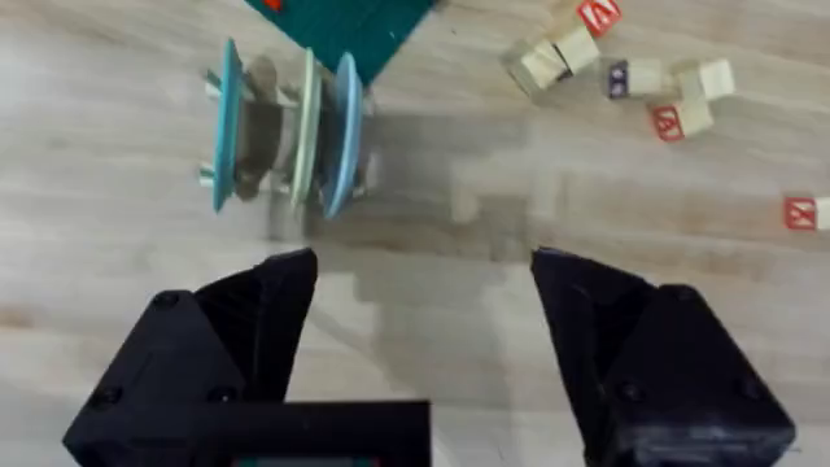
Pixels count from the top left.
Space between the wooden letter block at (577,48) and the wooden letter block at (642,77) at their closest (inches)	1.0 inches
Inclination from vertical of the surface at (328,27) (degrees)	88°
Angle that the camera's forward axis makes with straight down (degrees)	10°
